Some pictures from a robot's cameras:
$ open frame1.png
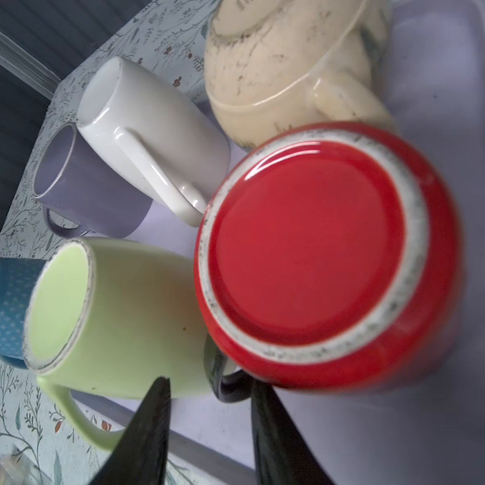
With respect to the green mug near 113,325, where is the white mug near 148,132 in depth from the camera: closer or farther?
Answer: farther
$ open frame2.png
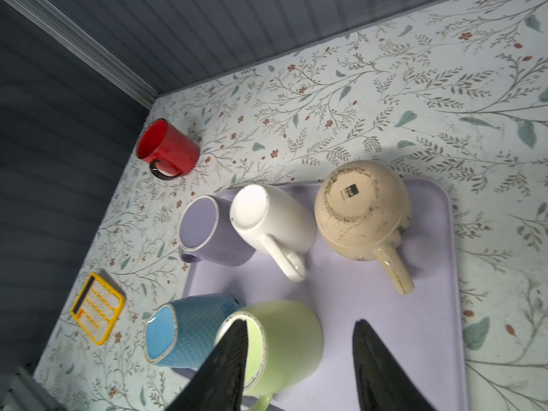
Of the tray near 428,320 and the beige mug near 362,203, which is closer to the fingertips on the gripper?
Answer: beige mug
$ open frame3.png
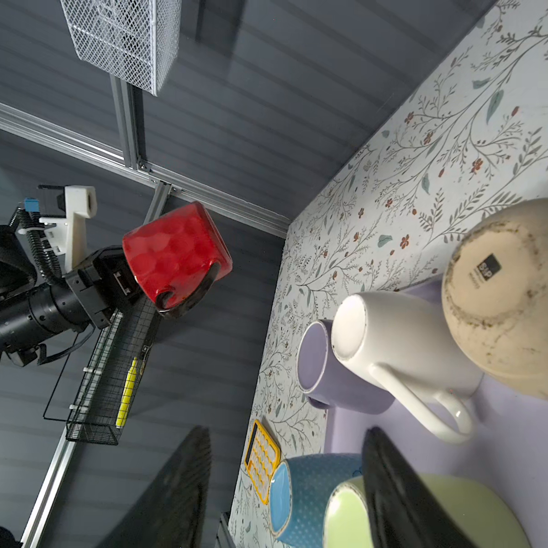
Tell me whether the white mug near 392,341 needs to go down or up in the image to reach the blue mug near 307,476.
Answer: down
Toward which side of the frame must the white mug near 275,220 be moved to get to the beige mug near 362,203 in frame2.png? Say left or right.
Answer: right
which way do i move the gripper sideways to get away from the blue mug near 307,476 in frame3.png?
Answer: left
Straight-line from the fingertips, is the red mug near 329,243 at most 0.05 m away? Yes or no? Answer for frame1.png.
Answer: no
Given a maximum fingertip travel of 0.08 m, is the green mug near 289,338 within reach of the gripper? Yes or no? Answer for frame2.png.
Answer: no
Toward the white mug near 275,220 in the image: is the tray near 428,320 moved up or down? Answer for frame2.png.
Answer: up
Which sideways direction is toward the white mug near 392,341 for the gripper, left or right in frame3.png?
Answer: right
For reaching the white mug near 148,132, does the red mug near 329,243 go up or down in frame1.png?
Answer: up
